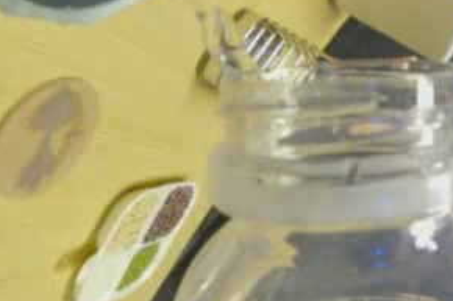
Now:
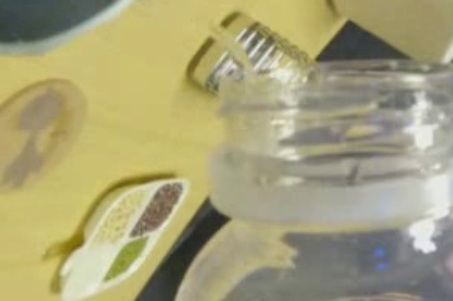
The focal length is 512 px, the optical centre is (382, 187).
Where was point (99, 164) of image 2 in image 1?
[111, 167]
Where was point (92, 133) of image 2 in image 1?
[105, 134]
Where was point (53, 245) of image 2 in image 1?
[67, 253]
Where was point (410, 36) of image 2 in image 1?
[414, 29]
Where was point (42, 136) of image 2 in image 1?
[56, 137]
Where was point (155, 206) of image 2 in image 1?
[167, 211]
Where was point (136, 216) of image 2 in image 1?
[149, 220]
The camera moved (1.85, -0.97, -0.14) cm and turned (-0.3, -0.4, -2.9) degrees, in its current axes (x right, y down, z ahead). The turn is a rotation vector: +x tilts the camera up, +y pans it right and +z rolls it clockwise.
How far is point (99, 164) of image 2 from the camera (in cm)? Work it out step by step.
In image 1: (111, 167)
Lens distortion: too large to triangulate
Estimated depth ≈ 38.3 cm
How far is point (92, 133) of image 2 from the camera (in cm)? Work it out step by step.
In image 1: (105, 134)
Lens distortion: too large to triangulate
Estimated depth ≈ 34.0 cm
